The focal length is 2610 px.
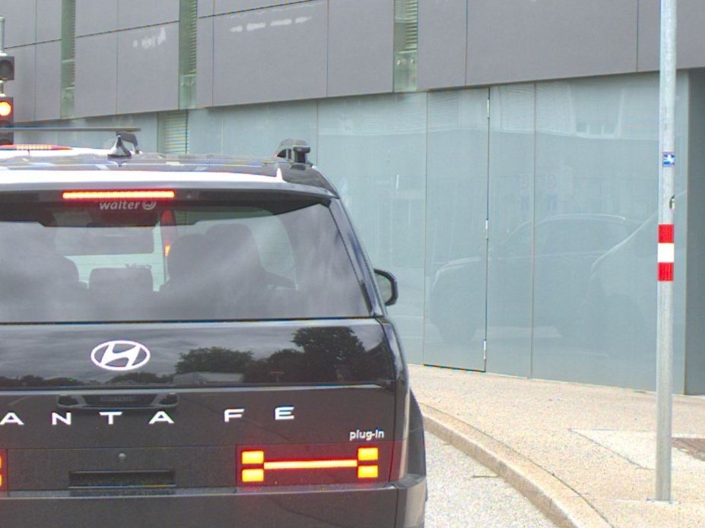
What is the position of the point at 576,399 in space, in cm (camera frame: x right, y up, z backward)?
(175, -105, -2046)

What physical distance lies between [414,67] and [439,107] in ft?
1.67

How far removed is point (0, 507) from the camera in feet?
24.1

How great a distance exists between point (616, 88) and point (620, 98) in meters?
0.21

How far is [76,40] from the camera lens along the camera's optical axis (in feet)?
116

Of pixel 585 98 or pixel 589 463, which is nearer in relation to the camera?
pixel 589 463

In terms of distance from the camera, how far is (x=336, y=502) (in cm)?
739

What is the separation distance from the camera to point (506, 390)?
2116 centimetres

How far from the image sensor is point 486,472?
15.1 meters

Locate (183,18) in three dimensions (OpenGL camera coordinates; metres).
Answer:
(-2.07, 2.99, -31.93)

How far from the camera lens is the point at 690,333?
2259 cm

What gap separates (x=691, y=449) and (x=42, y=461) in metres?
9.00

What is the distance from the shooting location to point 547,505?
1338 cm

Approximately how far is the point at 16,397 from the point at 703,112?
51.7 feet

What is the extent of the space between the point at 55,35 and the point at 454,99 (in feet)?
36.7

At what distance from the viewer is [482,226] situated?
25653 millimetres

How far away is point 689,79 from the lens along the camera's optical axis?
73.8 ft

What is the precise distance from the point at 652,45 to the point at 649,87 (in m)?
0.60

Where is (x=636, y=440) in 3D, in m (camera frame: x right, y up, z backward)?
(1.77, -1.09, -16.31)
